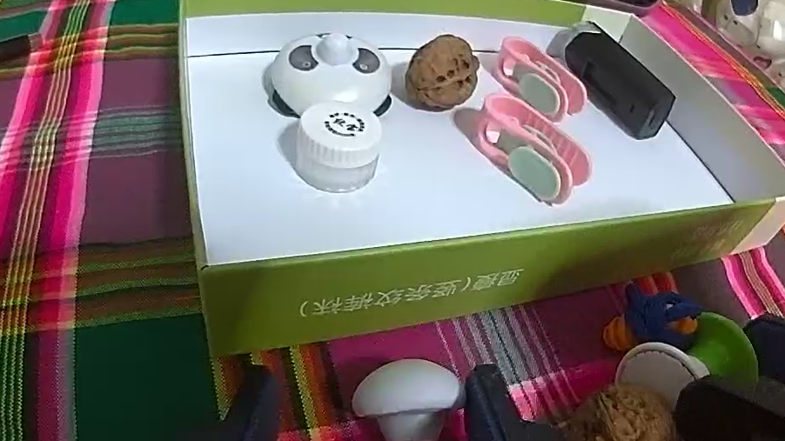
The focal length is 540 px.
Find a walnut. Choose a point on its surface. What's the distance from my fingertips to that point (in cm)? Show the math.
Where the fingertips would meet: at (369, 383), depth ≈ 13.1 cm
Walnut: at (440, 77), depth ≈ 19.6 cm
Ahead = object depth − fingertip depth = 19.6 − 13.1 = 6.5 cm
Right of the fingertips ≈ 2.7 cm
Down from the fingertips ≈ -9.8 cm
Straight-line distance = √(ahead² + right² + down²) = √(6.5² + 2.7² + (-9.8)²) = 12.1 cm
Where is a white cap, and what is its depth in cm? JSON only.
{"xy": [338, 140], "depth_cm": 16.0}
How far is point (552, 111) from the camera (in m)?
0.22
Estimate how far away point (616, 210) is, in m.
0.20
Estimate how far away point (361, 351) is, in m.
0.14
